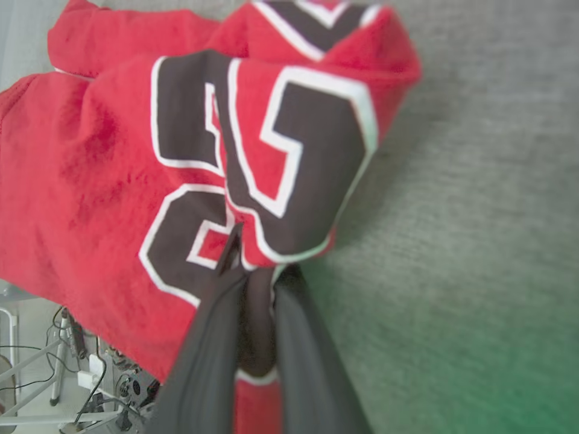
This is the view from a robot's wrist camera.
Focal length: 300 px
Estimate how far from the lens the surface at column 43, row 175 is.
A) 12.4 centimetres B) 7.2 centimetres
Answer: A) 12.4 centimetres
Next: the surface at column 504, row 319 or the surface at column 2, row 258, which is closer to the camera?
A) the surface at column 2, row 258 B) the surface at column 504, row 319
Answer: B) the surface at column 504, row 319
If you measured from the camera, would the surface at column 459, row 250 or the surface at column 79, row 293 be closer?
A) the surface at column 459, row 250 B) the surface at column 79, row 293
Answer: A) the surface at column 459, row 250
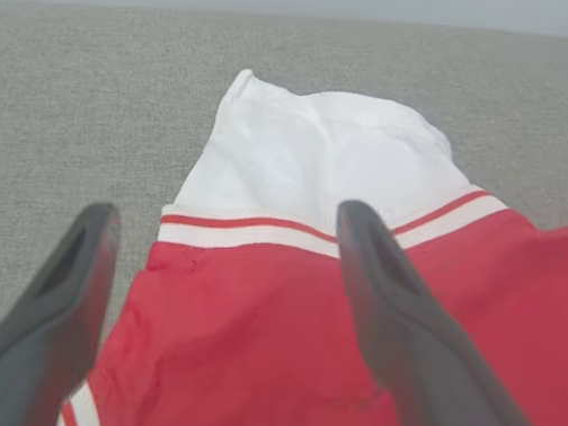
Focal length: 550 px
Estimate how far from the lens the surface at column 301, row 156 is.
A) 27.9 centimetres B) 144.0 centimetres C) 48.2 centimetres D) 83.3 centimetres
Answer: A) 27.9 centimetres
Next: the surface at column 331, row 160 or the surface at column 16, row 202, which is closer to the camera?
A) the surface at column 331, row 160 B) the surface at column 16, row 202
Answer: B) the surface at column 16, row 202
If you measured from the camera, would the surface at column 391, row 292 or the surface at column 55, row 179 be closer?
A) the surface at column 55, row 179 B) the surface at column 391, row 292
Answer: B) the surface at column 391, row 292
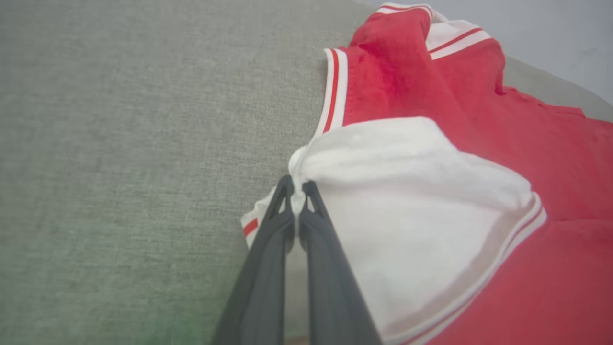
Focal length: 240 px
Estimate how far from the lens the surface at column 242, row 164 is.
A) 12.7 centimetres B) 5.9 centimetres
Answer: A) 12.7 centimetres
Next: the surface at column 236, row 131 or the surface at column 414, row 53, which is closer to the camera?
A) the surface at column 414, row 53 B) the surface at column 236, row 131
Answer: B) the surface at column 236, row 131
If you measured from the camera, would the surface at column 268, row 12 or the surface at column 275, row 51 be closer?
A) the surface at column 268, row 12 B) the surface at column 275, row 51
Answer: B) the surface at column 275, row 51
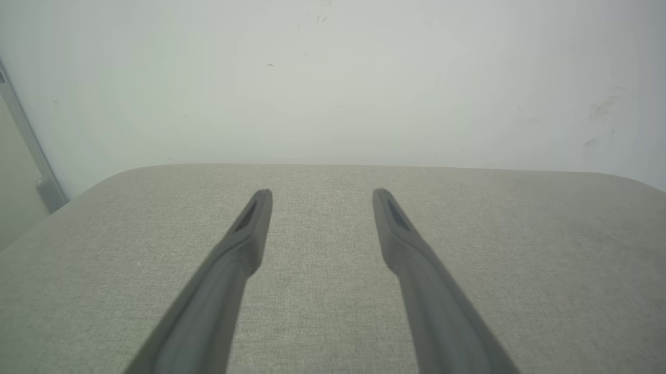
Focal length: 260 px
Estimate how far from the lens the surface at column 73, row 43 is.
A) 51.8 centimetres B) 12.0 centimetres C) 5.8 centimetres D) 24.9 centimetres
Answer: A) 51.8 centimetres
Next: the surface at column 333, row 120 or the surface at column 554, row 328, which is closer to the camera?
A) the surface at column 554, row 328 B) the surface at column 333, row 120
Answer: A) the surface at column 554, row 328
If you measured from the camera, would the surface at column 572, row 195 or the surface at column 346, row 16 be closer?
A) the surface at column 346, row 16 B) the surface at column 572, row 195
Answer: B) the surface at column 572, row 195
